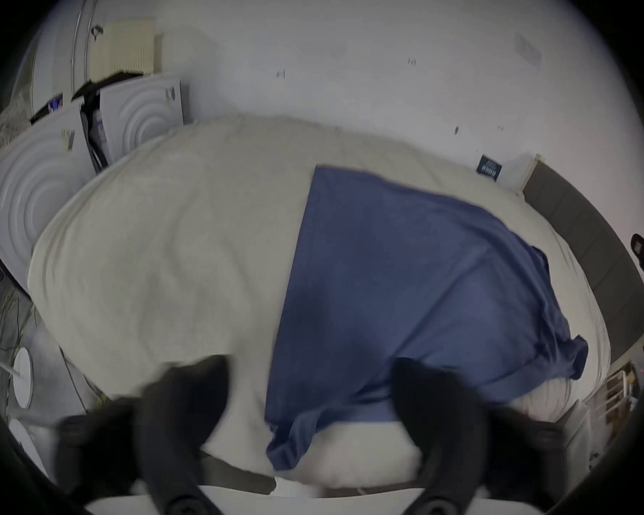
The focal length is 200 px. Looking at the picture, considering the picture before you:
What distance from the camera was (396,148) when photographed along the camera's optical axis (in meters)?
0.744

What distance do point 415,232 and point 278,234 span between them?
0.725 ft

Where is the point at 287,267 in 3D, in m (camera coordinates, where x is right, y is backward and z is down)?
(-0.040, -0.234, 0.011)

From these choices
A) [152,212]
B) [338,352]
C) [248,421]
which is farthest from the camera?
[152,212]

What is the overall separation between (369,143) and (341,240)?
0.609m

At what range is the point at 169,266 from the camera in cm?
20.4

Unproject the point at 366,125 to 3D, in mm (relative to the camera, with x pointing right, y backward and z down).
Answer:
(245, -952, -712)

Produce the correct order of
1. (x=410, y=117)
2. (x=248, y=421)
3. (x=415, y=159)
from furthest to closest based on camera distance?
(x=410, y=117) → (x=415, y=159) → (x=248, y=421)

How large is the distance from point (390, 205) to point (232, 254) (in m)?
0.287

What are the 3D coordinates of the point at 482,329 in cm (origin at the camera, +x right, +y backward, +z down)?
(21.9, -21.2, 9.5)

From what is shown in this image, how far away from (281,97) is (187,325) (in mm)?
1199

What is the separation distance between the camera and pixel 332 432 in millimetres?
129

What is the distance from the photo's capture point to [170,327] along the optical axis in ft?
0.517

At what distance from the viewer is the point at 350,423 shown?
5.35 inches

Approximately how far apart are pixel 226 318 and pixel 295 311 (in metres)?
0.069

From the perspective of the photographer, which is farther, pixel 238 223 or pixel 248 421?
pixel 238 223

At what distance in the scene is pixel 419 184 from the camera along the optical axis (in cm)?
47.2

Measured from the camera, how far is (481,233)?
14.49 inches

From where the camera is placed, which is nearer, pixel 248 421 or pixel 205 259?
pixel 248 421

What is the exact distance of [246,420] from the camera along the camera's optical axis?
122 mm

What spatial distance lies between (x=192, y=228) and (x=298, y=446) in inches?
11.29

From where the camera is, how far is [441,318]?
0.712 feet

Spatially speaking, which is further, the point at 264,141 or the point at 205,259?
the point at 264,141
